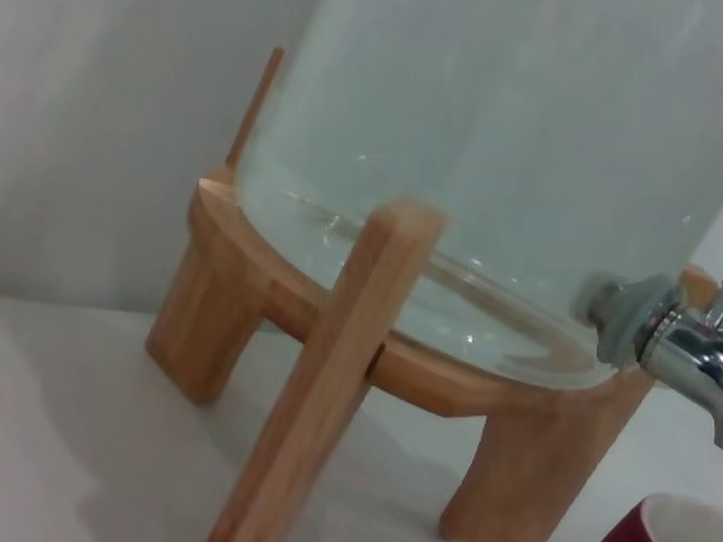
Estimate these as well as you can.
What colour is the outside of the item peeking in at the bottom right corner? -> Its outside is dark red.
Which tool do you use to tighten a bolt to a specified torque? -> A torque wrench
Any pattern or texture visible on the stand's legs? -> Wood grain
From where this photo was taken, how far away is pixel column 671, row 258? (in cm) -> roughly 31 centimeters
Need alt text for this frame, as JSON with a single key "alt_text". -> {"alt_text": "Tilted view of a clear container with a metal tap, resting on a wooden stand on a white surface"}
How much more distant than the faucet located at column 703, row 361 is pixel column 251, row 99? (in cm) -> roughly 14 centimeters
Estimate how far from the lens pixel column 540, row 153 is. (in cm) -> roughly 29 centimeters
